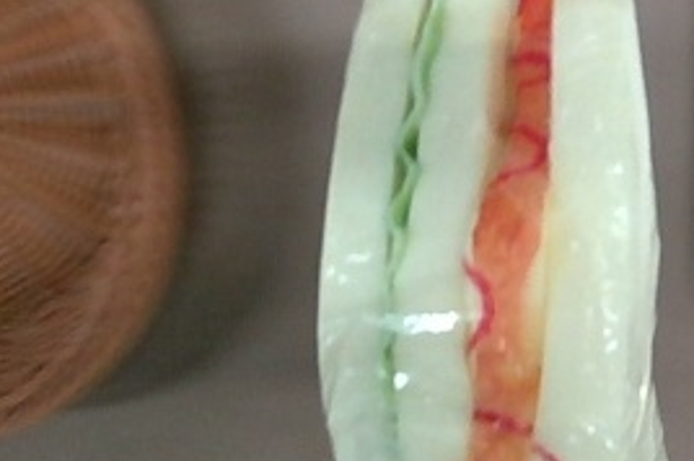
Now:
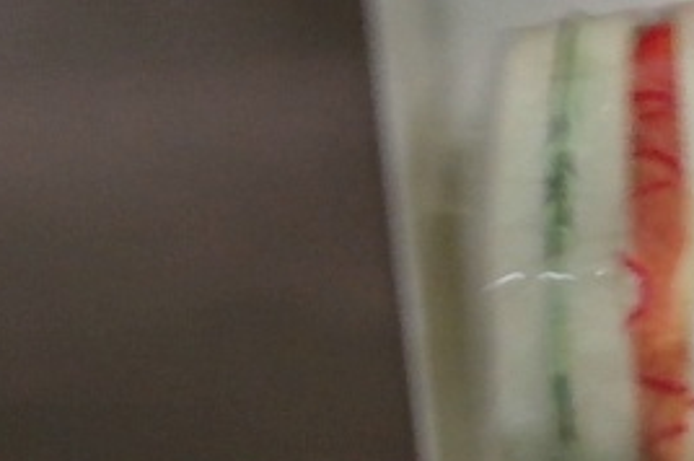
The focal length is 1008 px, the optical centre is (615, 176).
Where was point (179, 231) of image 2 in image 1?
hidden
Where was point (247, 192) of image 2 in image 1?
hidden
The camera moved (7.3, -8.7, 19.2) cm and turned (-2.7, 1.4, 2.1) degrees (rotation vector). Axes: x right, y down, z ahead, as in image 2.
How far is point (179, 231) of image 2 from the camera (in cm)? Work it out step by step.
In image 1: hidden, so can't triangulate
Depth ≈ 23.9 cm
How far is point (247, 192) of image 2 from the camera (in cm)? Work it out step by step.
In image 1: hidden, so can't triangulate
Depth ≈ 23.6 cm
